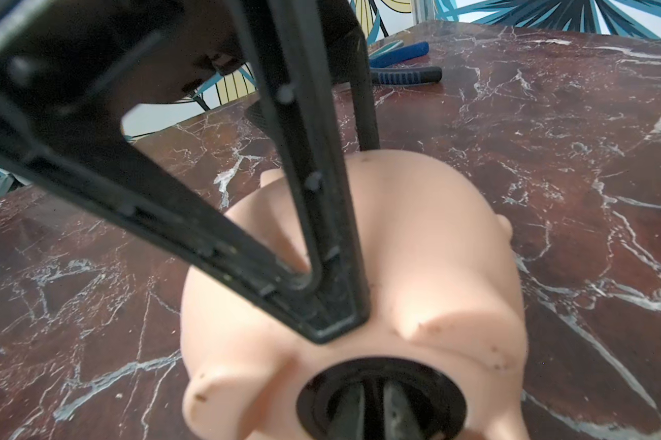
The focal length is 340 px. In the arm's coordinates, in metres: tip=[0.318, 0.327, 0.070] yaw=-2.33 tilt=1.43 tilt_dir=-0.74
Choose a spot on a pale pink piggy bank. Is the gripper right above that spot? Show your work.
Pale pink piggy bank: at (445, 323)
Spot straight below the gripper: (373, 396)
Error right in the picture ≈ 0.021 m
Error up in the picture ≈ -0.002 m
Picture right, in the arm's axes = (cos(yaw), sin(yaw)) = (cos(-2.33), sin(-2.33)) = (-0.688, -0.725)
Picture up, in the arm's axes = (-sin(yaw), cos(yaw)) = (0.725, -0.688)
Move = error right × picture right + error up × picture up = 0.021 × (-0.688, -0.725) + (-0.002) × (0.725, -0.688) = (-0.016, -0.014) m
Goal = tip + move = (0.318, 0.327) + (-0.016, -0.014) = (0.302, 0.313) m
Length of the move = √((-0.016)² + (-0.014)²) = 0.021 m
Lined up (within 0.02 m)? 0.021 ≥ 0.02, so no
